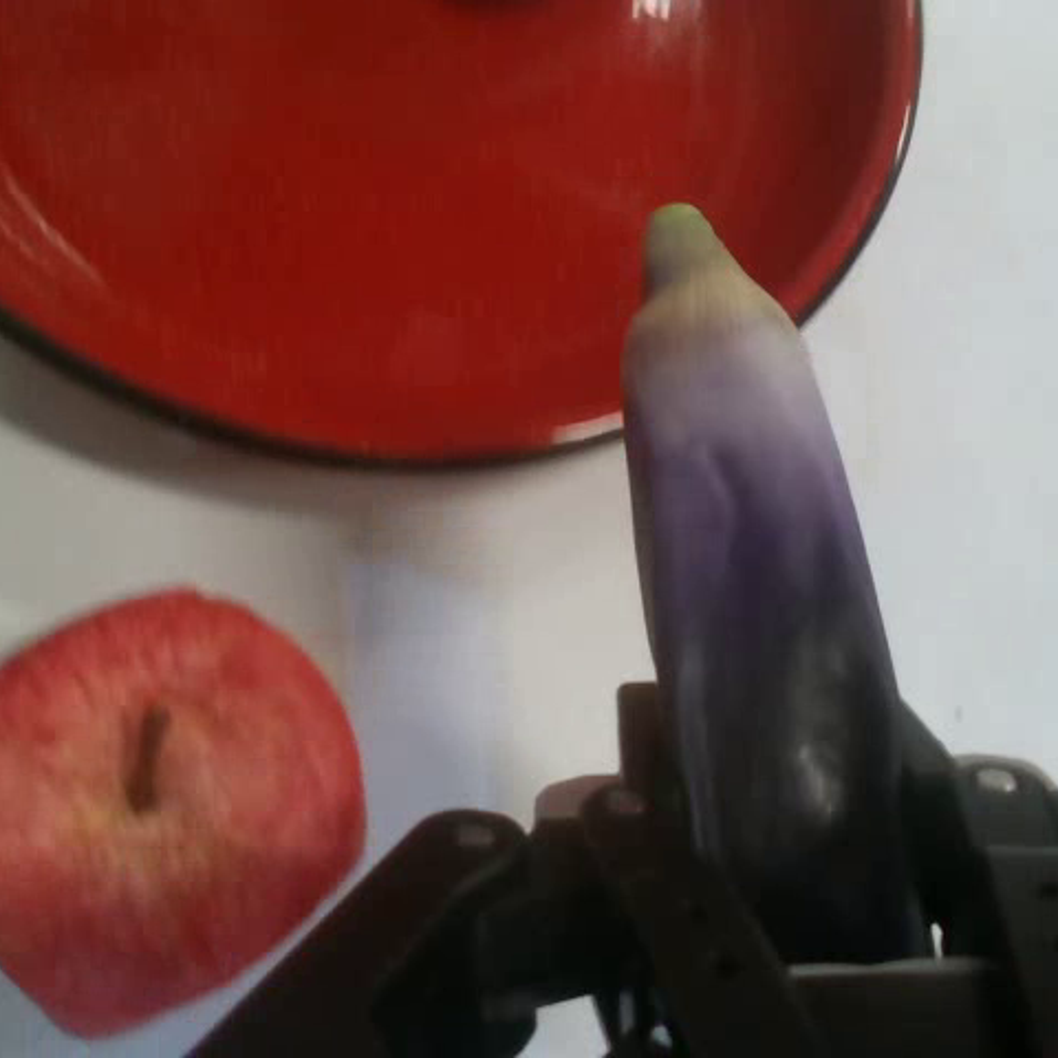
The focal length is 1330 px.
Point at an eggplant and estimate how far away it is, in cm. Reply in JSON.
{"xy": [768, 640], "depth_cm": 14.7}
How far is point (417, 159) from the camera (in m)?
0.308
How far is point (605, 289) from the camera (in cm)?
31.2
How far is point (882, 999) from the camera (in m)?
0.109
